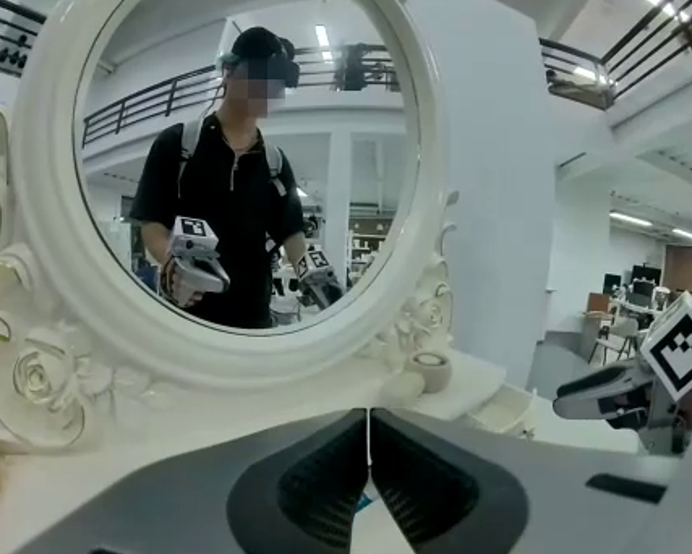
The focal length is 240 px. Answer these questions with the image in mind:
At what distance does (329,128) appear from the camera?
2587 mm

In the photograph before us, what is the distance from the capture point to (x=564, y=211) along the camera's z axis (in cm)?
287.8

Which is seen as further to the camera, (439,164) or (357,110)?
(357,110)

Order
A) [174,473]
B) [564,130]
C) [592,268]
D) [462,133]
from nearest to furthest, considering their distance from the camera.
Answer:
[174,473] → [462,133] → [564,130] → [592,268]

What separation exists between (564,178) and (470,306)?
410.3cm

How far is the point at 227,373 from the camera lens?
8.81 inches

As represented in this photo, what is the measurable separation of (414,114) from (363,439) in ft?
1.54

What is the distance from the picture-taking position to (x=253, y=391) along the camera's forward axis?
0.24 meters

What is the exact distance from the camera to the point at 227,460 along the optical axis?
0.205 ft

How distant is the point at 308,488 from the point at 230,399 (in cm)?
21.7

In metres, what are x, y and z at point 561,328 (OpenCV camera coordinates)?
(3.310, 0.746, 2.912)

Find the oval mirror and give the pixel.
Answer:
(230, 143)

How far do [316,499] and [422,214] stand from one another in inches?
15.06

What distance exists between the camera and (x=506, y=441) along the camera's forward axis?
0.06 meters

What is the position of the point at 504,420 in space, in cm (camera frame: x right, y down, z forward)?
(24.3, 22.1, 29.6)

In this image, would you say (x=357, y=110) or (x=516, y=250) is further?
(x=357, y=110)

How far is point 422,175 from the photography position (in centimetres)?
38.2

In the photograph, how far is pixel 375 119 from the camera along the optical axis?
8.317ft
